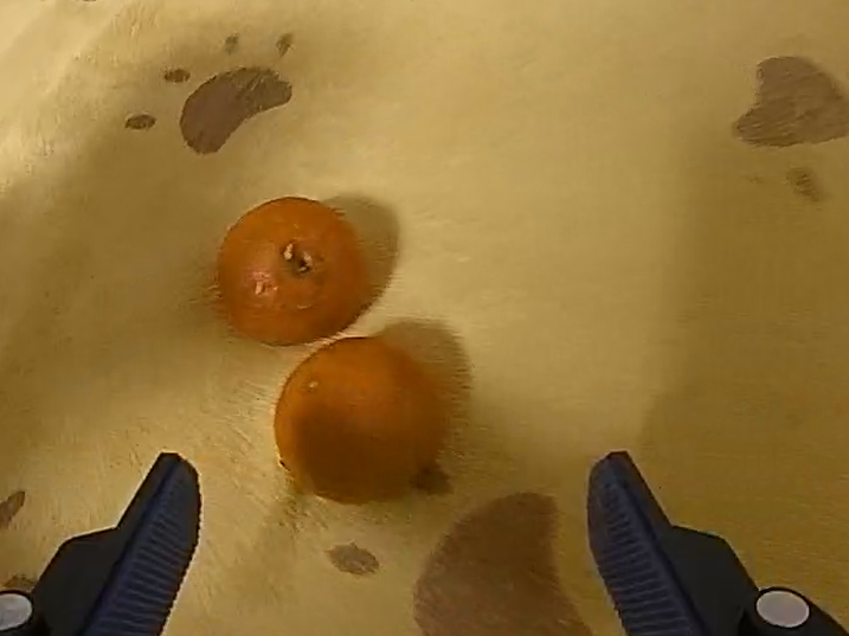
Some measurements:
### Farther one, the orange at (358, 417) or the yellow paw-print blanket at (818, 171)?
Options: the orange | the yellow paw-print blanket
the yellow paw-print blanket

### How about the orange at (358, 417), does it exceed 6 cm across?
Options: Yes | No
No

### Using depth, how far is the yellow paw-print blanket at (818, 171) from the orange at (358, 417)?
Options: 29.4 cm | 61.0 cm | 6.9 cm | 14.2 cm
14.2 cm

